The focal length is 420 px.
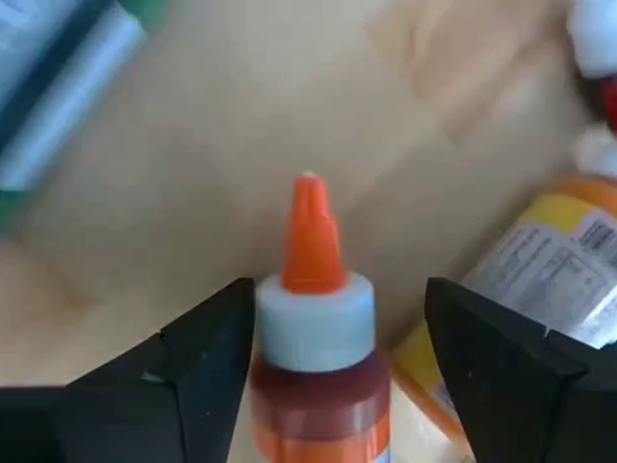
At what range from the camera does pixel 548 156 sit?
13.1 centimetres

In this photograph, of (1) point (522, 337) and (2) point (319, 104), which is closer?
(1) point (522, 337)

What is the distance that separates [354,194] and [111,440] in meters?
0.09

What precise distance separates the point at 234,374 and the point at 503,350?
52mm

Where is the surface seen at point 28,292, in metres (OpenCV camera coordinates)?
(-0.063, 0.014, 0.094)

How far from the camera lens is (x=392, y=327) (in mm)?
126

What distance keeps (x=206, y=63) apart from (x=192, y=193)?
0.098ft

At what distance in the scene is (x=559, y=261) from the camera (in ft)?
0.35

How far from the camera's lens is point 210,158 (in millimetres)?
100

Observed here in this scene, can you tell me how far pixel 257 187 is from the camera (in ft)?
0.34

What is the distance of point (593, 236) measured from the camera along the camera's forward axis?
4.13 inches

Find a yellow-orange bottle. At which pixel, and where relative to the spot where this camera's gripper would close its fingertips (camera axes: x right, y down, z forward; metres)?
[582, 257], offset (0.058, -0.012, -0.005)

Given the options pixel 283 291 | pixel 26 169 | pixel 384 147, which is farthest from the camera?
pixel 384 147

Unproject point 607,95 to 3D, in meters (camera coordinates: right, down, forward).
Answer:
(0.086, -0.039, 0.119)

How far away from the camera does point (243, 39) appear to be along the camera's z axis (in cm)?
9.6

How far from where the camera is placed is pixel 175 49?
0.09 m

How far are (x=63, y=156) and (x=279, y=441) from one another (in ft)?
0.25

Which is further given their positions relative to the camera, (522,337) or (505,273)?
(505,273)
